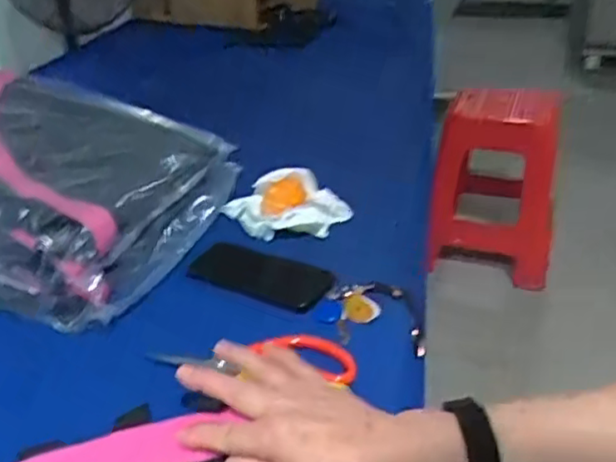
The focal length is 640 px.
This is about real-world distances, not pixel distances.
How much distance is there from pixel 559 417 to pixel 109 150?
1.943ft

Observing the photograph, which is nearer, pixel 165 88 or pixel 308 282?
pixel 308 282

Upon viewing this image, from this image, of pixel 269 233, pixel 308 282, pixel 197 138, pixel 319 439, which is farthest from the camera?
pixel 197 138

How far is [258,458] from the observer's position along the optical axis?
46.7 centimetres

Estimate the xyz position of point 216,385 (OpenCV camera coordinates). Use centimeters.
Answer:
(-7.1, 12.1, 49.2)

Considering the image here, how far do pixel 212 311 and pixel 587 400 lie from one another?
1.293 ft

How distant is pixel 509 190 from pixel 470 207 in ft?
0.464

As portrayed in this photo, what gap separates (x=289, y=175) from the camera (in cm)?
84.3

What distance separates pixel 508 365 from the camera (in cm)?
202.4

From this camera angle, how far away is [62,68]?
1483 millimetres

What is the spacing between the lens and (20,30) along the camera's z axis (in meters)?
1.618

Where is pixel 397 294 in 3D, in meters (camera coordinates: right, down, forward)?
(0.098, 0.070, 0.717)

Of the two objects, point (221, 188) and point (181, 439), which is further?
point (221, 188)

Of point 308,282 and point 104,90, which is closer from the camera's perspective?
point 308,282

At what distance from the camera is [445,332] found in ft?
6.857

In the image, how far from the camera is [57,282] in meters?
0.643

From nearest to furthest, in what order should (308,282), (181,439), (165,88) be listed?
(181,439)
(308,282)
(165,88)

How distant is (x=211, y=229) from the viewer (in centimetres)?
83.4

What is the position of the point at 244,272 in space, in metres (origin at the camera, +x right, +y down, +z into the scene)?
(-0.074, 0.049, 0.745)

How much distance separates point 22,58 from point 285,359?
1.572m

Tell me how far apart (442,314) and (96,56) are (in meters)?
1.292

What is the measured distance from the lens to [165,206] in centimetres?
80.4

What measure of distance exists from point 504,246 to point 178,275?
5.277ft
